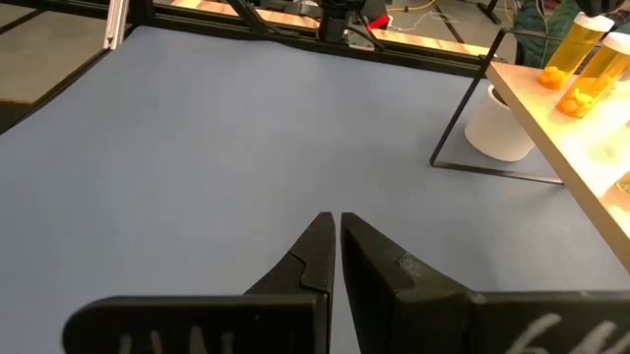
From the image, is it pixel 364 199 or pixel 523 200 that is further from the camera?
pixel 523 200

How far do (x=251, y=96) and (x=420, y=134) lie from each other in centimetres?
26.1

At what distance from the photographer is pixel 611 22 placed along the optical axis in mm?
261

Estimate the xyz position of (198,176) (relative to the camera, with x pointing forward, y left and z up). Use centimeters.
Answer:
(35.6, 12.7, -0.3)

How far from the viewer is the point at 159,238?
29.6cm

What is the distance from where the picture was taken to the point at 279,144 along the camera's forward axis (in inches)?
16.36

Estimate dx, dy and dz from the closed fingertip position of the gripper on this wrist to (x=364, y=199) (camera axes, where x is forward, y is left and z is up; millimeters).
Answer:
(259, -50, -10)

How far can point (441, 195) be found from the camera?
0.39 m

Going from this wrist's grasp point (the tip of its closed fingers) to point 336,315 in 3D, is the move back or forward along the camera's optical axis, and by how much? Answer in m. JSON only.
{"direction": "forward", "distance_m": 0.159}

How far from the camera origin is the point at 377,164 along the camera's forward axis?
415 millimetres

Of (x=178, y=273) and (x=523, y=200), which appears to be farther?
(x=523, y=200)

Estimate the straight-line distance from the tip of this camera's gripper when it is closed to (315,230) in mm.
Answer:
23

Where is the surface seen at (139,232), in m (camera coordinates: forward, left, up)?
(0.297, 0.162, -0.055)

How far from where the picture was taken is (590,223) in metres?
0.39

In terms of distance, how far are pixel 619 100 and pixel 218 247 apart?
403 millimetres

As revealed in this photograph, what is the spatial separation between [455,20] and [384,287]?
403.5cm

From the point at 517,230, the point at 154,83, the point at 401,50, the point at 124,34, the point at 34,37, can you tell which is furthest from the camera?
the point at 34,37

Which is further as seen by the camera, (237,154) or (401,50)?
(401,50)

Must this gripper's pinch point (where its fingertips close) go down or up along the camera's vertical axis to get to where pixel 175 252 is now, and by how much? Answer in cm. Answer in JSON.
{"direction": "down", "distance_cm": 5.2}

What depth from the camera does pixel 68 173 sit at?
33.3 cm

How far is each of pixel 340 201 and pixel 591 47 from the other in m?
0.27

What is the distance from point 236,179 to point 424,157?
0.25 meters

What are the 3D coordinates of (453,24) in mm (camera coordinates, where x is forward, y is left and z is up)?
(3312, -1473, 1569)

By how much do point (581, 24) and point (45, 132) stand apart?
55.3 cm

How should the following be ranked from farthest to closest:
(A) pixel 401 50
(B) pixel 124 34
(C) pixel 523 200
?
(A) pixel 401 50, (B) pixel 124 34, (C) pixel 523 200

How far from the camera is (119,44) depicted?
544 millimetres

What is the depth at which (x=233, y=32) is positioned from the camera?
0.61 metres
